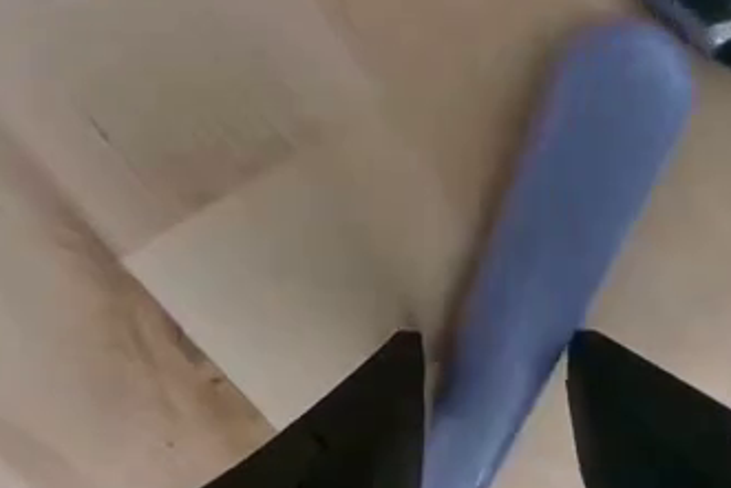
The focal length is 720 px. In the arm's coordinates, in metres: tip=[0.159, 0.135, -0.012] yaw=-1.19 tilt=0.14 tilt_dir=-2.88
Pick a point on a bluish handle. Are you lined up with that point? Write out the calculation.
Bluish handle: at (544, 274)
Where the gripper would land: (507, 355)
Gap right in the image ≈ 0.004 m
Gap up in the image ≈ 0.017 m
Image right, in the arm's axes = (cos(yaw), sin(yaw)) = (cos(-1.19), sin(-1.19)) = (0.372, -0.928)
Image up, in the arm's axes = (-sin(yaw), cos(yaw)) = (0.928, 0.372)
Move = gap right * image right + gap up * image up = 0.004 * (0.372, -0.928) + 0.017 * (0.928, 0.372) = (0.017, 0.003) m
Goal = tip + move = (0.159, 0.135) + (0.017, 0.003) = (0.176, 0.138) m
Distance to move = sqrt(0.017^2 + 0.003^2) = 0.017 m
Lined up (within 0.02 m)? 0.017 < 0.02, so yes
